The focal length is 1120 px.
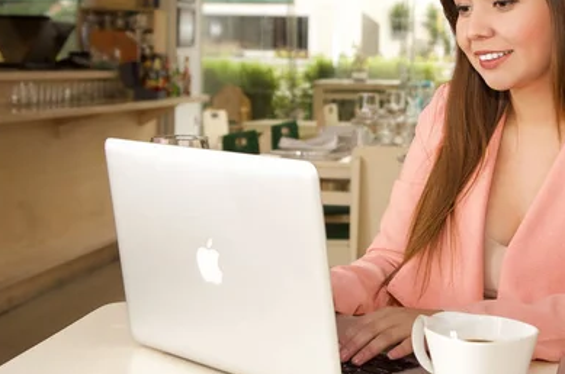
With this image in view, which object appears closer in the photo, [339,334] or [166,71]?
[339,334]

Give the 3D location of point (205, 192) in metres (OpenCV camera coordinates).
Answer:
(-0.08, 0.01, 1.22)

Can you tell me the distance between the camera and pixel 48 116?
536 cm

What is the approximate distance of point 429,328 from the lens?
1.15 m

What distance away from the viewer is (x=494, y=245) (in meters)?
1.76

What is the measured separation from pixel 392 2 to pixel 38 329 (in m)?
6.13

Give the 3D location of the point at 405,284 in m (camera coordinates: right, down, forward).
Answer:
(0.19, 0.15, 1.74)

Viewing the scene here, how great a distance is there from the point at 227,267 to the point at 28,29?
199 inches

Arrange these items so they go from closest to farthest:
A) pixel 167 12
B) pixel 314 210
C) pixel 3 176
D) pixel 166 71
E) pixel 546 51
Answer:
pixel 314 210, pixel 546 51, pixel 3 176, pixel 166 71, pixel 167 12

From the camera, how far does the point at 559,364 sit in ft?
4.35

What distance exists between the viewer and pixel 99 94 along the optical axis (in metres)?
6.94

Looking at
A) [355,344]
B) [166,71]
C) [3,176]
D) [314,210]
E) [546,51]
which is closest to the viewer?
[314,210]

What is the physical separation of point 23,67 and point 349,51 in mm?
4922

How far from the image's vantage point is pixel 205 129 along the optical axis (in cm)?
754

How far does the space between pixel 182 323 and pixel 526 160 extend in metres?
0.70

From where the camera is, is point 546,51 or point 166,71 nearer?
point 546,51

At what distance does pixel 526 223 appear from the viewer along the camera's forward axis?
1638mm

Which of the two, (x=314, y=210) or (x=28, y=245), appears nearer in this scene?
(x=314, y=210)

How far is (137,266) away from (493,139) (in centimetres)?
67

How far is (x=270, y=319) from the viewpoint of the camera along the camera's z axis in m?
1.21

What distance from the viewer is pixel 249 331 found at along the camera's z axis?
1.26 meters

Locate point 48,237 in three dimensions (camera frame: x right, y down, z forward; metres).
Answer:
(-1.26, 0.27, 6.06)

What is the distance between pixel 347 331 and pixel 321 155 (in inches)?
134
